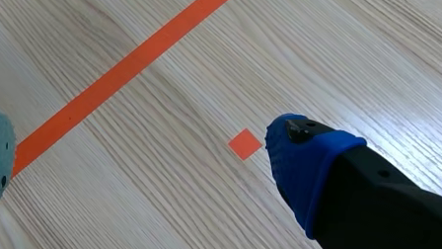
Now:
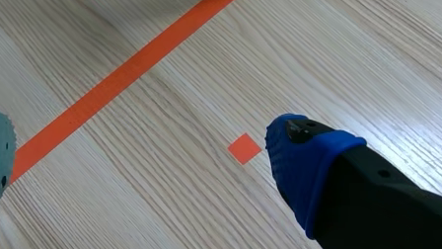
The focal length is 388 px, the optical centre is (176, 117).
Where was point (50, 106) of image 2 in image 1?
[50, 101]
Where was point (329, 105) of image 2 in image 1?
[329, 100]
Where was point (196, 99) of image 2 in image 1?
[197, 94]
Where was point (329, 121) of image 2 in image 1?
[329, 116]
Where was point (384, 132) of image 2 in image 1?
[385, 128]
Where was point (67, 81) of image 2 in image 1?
[67, 76]
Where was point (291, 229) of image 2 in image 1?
[291, 225]
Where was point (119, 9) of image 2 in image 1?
[119, 4]
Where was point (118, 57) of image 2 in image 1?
[119, 53]
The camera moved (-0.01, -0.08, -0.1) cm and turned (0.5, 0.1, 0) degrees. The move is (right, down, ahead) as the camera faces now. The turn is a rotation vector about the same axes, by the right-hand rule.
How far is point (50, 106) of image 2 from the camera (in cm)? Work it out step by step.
Match in image 1: (50, 101)
Lens distortion: small
With the camera's turn undone = (50, 101) rotated by (-0.5, -0.1, 0) degrees = (49, 104)
Parallax in y = 104 - 106 = -2 px, too small to triangulate
Depth ≈ 33.2 cm
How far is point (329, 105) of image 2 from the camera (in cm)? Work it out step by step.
Match in image 1: (329, 100)
Lens distortion: small
With the camera's turn undone = (329, 100) rotated by (-0.5, -0.1, 0) degrees = (328, 103)
Parallax in y = 103 - 105 = -2 px, too small to triangulate
Depth ≈ 31.9 cm
